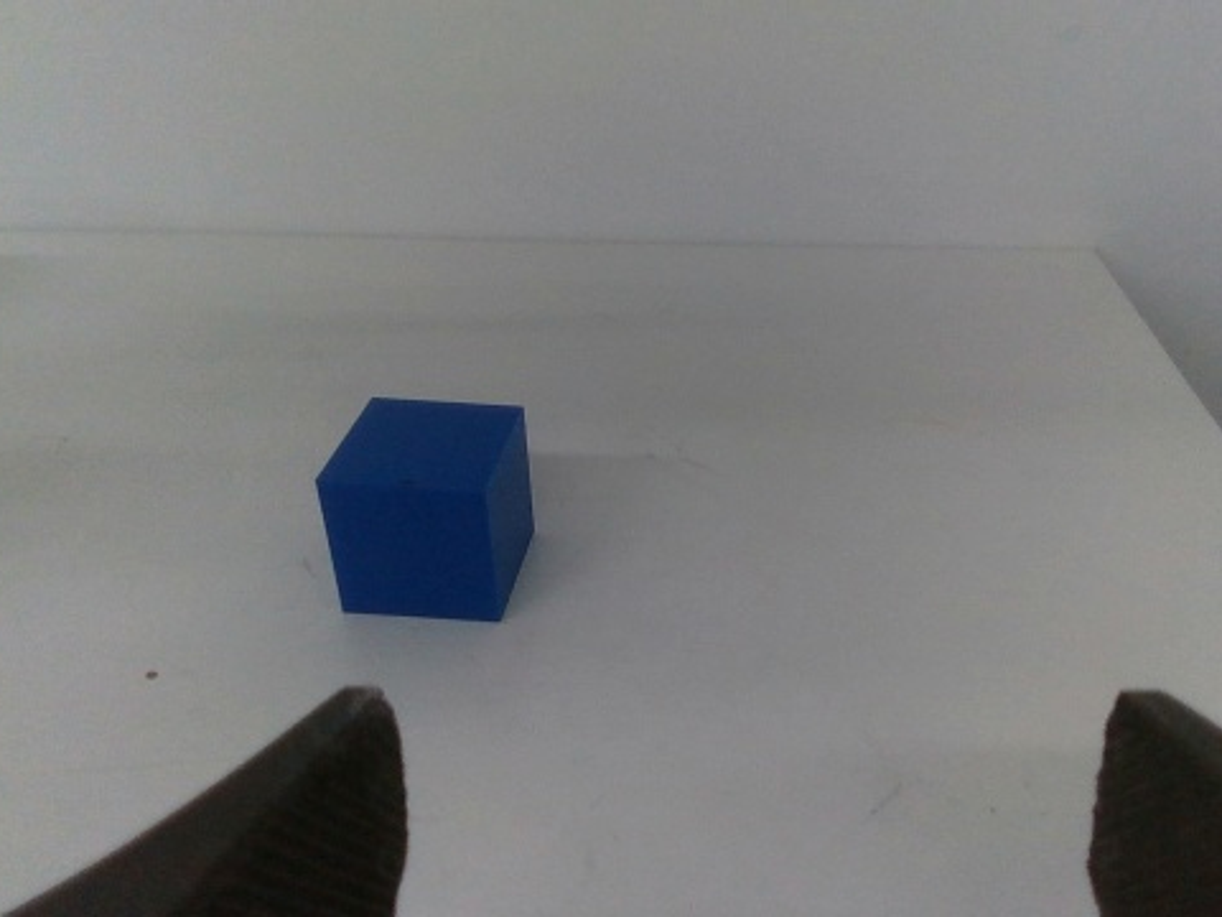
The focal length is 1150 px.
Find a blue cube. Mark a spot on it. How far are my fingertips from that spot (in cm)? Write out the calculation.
Where the fingertips would meet: at (749, 775), depth: about 11.9 cm
Blue cube: at (426, 510), depth: about 33.8 cm
Forward = object depth - fingertip depth = 33.8 - 11.9 = 21.9 cm
Right of the fingertips: about -8.1 cm
Down from the fingertips: about -1.8 cm
Total distance = sqrt(forward^2 + right^2 + down^2) = sqrt(21.9^2 + (-8.1)^2 + (-1.8)^2) = 23.4 cm
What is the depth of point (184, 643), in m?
0.35
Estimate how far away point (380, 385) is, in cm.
49.3
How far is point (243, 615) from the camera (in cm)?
36.4
